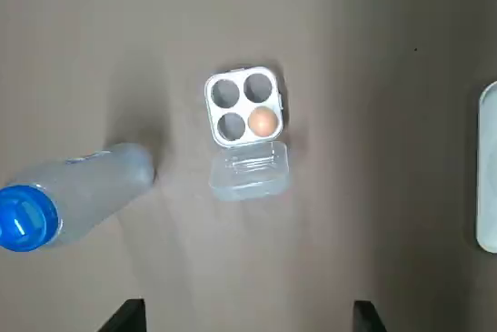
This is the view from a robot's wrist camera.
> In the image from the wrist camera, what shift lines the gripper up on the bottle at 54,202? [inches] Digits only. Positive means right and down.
[-7.9, -0.7]
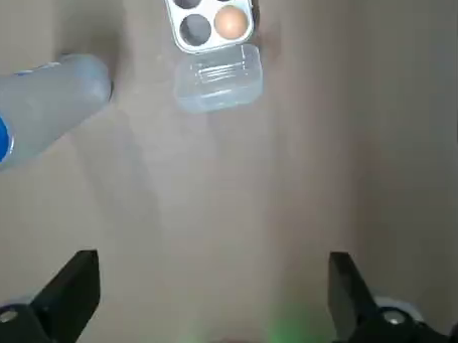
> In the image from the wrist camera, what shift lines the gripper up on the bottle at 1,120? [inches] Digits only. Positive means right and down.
[-7.7, -1.5]
